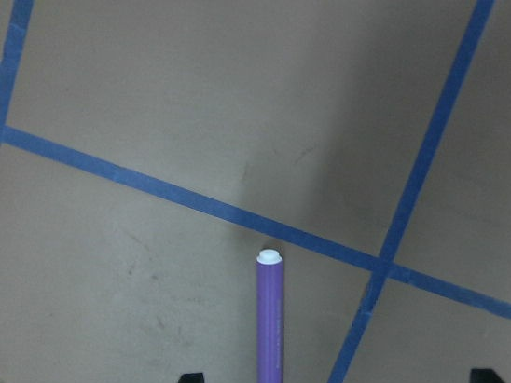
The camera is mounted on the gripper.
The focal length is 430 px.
Let me know the depth of the purple pen at 270,267. Report lengths in m. Roughly is fine. Return JSON. -> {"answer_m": 0.26}
left shift needed to align gripper with the purple pen at 270,267? Return JSON. -> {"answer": true}
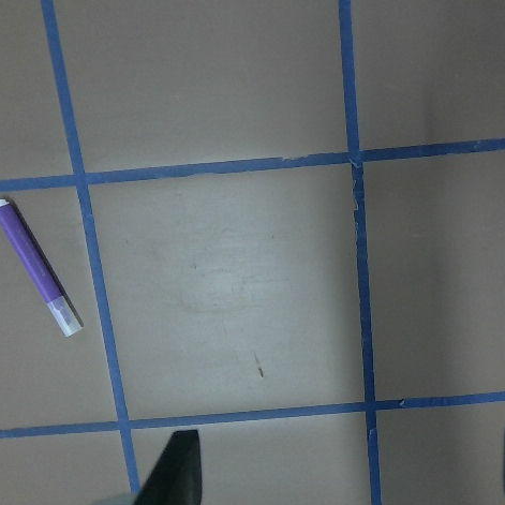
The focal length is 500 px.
Let me know the depth of the purple pen at 5,214. Report lengths in m. Roughly is fine. Return JSON. -> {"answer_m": 0.43}
left shift needed to align gripper with the purple pen at 5,214? Return JSON. -> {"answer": true}
